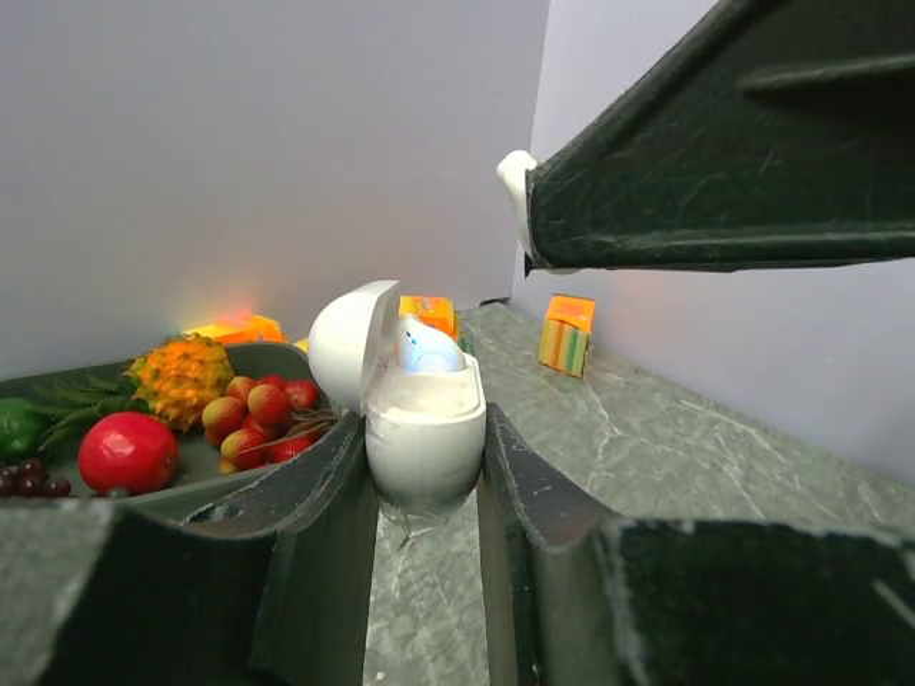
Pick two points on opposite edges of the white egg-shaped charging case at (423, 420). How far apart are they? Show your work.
True size ≈ 4.7 cm
Opposite edges: (352, 292), (467, 498)
Apparent size = √((467 − 352)² + (498 − 292)²) = 236 px
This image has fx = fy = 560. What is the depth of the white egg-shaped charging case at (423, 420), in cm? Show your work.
Depth = focal length × true size ÷ apparent size = 560 × 4.7 ÷ 236 = 11.2 cm
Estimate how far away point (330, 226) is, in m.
0.790
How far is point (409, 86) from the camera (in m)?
0.775
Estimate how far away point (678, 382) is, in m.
0.863
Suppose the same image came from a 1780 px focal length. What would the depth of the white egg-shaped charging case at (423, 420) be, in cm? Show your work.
Depth = focal length × true size ÷ apparent size = 1780 × 4.7 ÷ 236 = 35.4 cm
